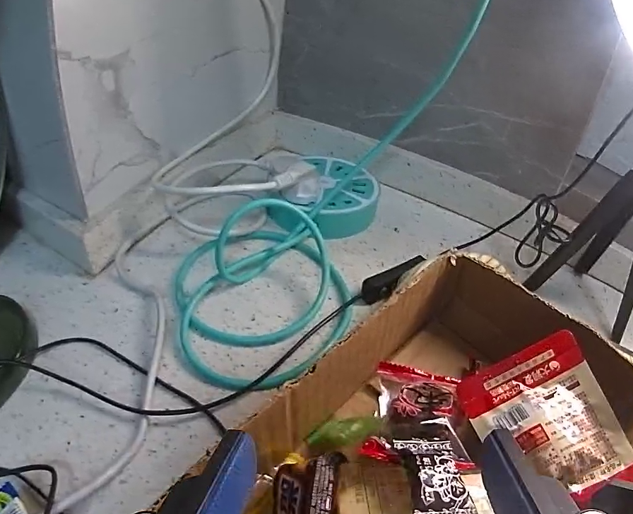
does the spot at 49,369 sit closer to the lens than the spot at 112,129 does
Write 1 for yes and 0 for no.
1
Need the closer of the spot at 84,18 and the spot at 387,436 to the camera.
The spot at 387,436.
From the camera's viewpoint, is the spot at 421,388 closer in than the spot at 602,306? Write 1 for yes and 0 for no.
1
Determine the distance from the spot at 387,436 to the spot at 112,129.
0.325 meters.
